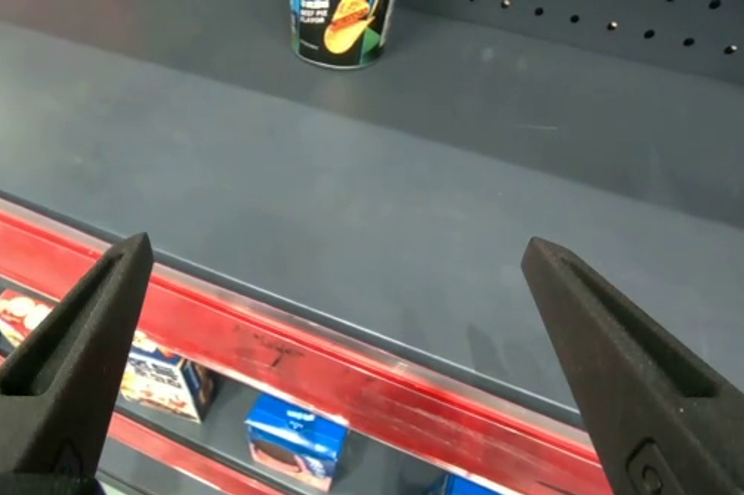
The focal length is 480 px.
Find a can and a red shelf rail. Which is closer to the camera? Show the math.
Can: pixel (340, 27), depth ≈ 32.9 cm
Red shelf rail: pixel (419, 411), depth ≈ 23.2 cm
Comparison: 23.2 < 32.9
Answer: red shelf rail
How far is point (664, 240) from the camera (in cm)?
27.4
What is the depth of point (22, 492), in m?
0.060
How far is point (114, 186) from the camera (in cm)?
27.5
